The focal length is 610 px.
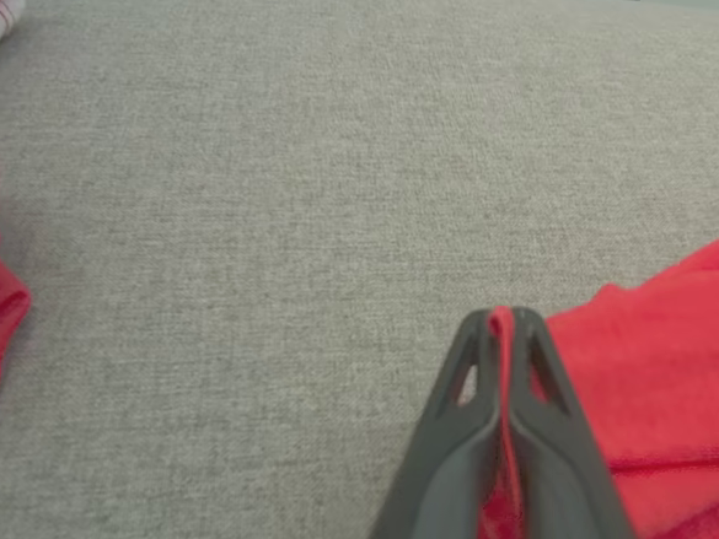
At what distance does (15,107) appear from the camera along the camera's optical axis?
22.3 cm

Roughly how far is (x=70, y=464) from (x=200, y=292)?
5.0 cm

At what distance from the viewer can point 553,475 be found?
0.07 metres

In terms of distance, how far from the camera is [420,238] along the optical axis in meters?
0.18

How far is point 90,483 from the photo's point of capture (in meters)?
0.13

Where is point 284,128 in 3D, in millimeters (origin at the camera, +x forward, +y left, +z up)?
(215, 24, 48)

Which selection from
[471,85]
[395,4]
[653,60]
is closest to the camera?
[471,85]

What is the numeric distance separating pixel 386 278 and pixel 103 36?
168mm

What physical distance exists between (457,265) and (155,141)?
10.6 cm

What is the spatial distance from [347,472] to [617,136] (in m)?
0.16

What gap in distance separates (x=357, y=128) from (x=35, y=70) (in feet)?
0.39

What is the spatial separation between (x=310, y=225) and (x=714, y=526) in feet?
0.43

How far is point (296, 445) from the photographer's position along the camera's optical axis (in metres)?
0.14

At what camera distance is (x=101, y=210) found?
18.7 centimetres

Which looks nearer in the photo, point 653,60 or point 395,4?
point 653,60

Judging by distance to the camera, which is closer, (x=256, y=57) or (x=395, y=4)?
(x=256, y=57)

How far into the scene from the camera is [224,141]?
0.21 metres

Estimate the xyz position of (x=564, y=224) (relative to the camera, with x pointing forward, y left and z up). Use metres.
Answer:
(0.183, -0.065, 0.015)

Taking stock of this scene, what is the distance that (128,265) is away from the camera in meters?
0.17

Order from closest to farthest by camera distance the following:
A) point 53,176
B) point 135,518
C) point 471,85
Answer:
1. point 135,518
2. point 53,176
3. point 471,85

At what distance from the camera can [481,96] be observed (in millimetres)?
233

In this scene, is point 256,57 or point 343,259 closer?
point 343,259

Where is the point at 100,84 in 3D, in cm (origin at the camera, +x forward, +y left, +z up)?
(23.4, 8.9, 6.5)
